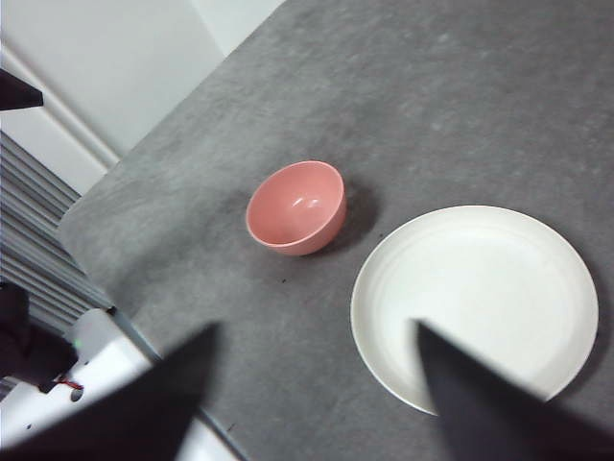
**From this vantage point, how far off is the plate at pixel (475, 303)?
1: 0.397 metres
2: 0.641 metres**
1

**Next: depth of point (345, 289) minus depth of point (563, 375).
1: 0.076 metres
2: 0.133 metres**
2

**Work out how far the plate at pixel (475, 303) is from point (297, 402).
1: 0.190 metres
2: 0.045 metres
3: 0.092 metres**
1

**distance the bowl at pixel (295, 206) and point (77, 429)
1: 0.287 metres
2: 0.788 metres
3: 0.476 metres
4: 0.173 metres**
3

**For the bowl at pixel (295, 206) and point (318, 443), which is farther from the camera?
1: the bowl at pixel (295, 206)
2: point (318, 443)**
1

**how far away is point (77, 429) from the camera in this shot
1: 0.043 metres
2: 0.072 metres**
2

